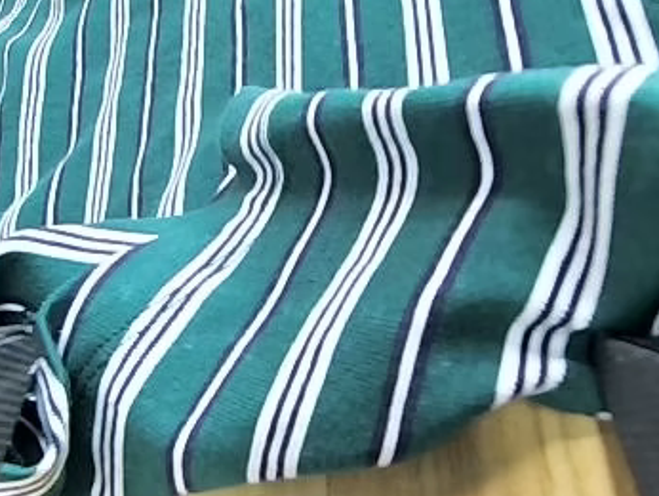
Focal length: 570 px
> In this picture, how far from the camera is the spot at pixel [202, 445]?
It's about 10.8 centimeters away.
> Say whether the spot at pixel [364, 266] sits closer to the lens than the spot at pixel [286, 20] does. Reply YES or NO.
YES.
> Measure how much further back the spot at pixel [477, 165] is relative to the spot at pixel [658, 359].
Just about 2.9 centimeters.
